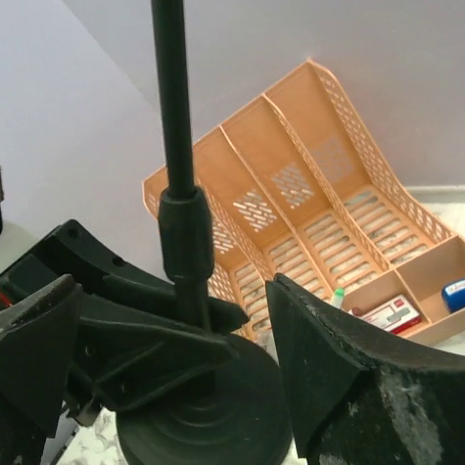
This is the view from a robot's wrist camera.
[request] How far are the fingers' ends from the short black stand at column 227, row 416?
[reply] The short black stand at column 227, row 416 is 104 mm away.
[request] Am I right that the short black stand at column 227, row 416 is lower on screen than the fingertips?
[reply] Yes.
